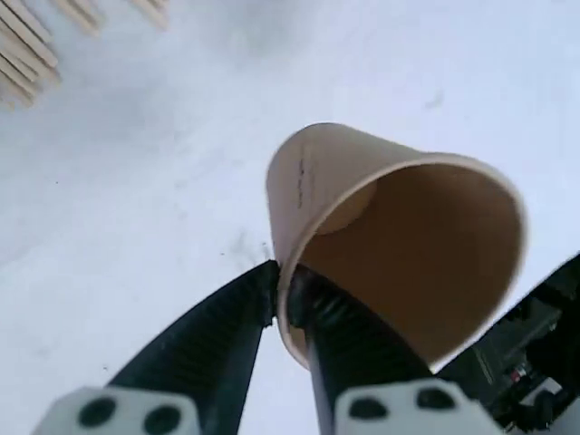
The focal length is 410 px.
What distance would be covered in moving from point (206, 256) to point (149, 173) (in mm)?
80

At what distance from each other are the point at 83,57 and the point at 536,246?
555mm

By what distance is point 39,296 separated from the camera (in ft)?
0.891

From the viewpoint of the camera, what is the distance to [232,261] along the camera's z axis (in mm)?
328

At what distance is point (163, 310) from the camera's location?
1.043ft

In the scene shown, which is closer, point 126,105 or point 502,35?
point 126,105

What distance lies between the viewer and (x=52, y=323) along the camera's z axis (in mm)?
283

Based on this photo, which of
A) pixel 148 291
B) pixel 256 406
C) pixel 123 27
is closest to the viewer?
pixel 123 27

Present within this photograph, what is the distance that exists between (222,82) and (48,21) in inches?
3.91

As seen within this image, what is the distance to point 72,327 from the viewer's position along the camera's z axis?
0.291 m

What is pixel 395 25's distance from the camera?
312 mm

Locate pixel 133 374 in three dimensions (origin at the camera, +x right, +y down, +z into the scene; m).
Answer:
(-0.031, 0.034, 0.085)

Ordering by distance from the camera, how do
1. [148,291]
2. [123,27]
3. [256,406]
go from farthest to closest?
[256,406] → [148,291] → [123,27]

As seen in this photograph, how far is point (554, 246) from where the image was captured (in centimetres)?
56.6

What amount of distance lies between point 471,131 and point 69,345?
391mm

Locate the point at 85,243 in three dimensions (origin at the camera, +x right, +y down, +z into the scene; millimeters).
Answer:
(-131, 21, 271)

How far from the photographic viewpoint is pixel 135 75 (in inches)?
9.59

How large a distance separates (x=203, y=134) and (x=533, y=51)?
1.096 feet

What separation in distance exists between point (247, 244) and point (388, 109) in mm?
159

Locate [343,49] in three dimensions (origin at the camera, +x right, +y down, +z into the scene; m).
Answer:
(0.042, -0.117, 0.297)

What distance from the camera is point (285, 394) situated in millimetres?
424

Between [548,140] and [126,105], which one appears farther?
[548,140]

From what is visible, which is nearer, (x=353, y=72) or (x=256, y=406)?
(x=353, y=72)
